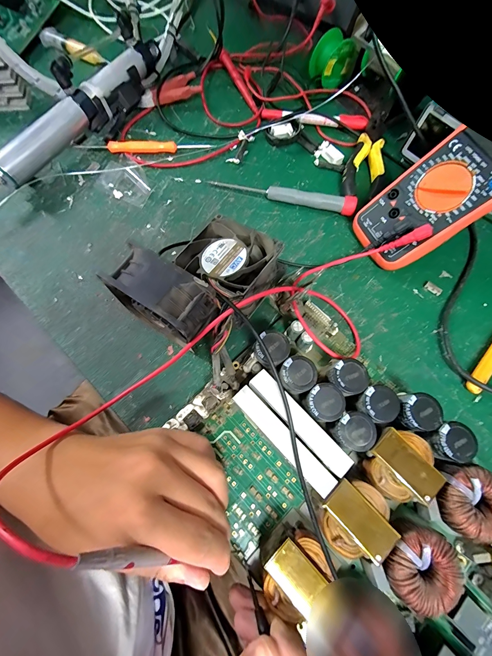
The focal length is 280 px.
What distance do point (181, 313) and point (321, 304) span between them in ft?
0.50

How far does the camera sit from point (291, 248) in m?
0.31

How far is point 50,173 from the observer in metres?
0.33

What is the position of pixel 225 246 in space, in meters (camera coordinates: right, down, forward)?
(-0.018, -0.074, 0.254)

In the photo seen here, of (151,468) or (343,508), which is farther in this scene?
(343,508)

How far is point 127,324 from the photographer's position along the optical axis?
27.7cm

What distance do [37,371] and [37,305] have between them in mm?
985

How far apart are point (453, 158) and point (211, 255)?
23.8 centimetres

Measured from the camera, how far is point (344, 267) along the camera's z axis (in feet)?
1.01

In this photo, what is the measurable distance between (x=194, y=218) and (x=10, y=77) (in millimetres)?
280

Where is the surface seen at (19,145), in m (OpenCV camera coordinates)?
(-0.234, -0.188, 0.290)

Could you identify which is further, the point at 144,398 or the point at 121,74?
the point at 121,74

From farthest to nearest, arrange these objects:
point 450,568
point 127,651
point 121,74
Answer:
1. point 121,74
2. point 127,651
3. point 450,568

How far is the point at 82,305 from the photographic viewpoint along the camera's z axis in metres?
0.28

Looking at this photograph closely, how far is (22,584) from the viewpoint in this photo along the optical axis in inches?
8.38

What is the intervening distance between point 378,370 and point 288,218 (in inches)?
7.62

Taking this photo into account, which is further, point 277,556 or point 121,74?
point 121,74

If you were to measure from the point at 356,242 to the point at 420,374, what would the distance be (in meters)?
0.15

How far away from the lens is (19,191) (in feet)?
1.01

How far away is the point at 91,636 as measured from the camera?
0.25 metres

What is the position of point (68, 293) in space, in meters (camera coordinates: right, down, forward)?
(-0.180, -0.035, 0.285)

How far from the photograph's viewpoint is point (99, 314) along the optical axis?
28.0 cm

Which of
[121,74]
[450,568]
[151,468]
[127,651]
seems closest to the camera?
[151,468]
